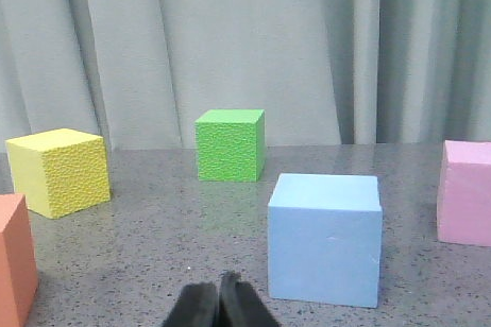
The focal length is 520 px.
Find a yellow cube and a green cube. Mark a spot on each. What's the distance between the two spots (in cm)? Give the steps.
Yellow cube: pixel (58, 166), depth ~ 43.8 cm
Green cube: pixel (231, 135), depth ~ 50.4 cm
Gap in the image plane ~ 15.0 cm
Depth gap = 50.4 - 43.8 = 6.6 cm
Total distance = sqrt(gap in the image plane**2 + depth gap**2) = sqrt(15.0**2 + 6.6**2) = 16.4 cm
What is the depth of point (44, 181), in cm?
43.4
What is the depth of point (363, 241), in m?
0.285
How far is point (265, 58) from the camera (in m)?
0.614
